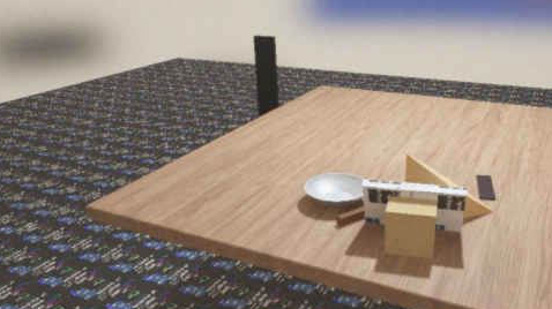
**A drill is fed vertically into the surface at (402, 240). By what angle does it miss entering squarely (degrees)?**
approximately 90°

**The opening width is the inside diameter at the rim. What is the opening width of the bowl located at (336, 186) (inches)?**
approximately 4.7 in

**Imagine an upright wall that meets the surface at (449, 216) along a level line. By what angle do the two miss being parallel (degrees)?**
approximately 27°

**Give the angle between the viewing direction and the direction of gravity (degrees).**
approximately 69°

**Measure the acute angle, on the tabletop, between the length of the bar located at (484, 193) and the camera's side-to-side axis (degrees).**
approximately 72°

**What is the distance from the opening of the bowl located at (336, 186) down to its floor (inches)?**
approximately 1.1 in

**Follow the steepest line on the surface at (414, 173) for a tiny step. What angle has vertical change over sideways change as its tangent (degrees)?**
approximately 90°

